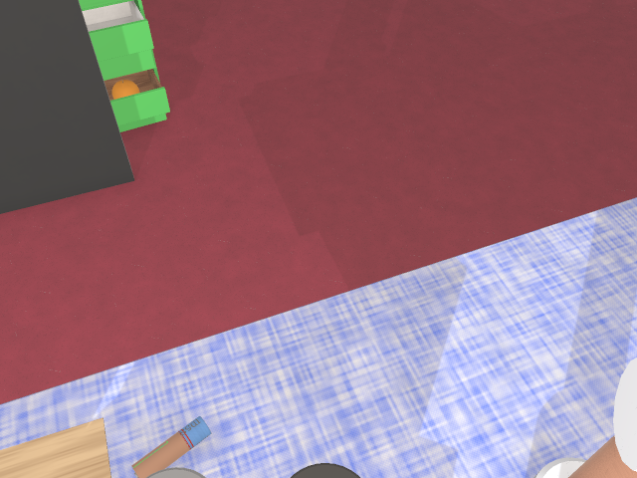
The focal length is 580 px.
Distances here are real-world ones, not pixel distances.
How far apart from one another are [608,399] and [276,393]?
0.302 metres

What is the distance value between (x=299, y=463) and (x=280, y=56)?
1.960 metres

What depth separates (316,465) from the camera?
0.385 metres

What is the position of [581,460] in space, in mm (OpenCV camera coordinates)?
(208, 175, 454)

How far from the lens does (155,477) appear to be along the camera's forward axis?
0.337 metres

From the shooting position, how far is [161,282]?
1533mm

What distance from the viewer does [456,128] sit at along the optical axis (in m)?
1.962

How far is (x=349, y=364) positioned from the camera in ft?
1.775

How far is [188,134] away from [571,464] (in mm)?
1679

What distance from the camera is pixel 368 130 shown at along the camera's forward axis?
1.947m

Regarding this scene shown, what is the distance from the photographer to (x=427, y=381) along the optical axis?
53.1 cm

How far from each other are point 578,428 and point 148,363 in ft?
1.285

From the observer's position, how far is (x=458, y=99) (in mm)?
2069

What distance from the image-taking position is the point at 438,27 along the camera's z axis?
2.378 meters

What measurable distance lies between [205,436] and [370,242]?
3.885ft

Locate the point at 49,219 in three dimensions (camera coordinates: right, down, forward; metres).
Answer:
(-0.777, -0.056, 1.667)

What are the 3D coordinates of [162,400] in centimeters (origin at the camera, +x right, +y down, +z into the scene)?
(-13.9, 14.4, 51.5)
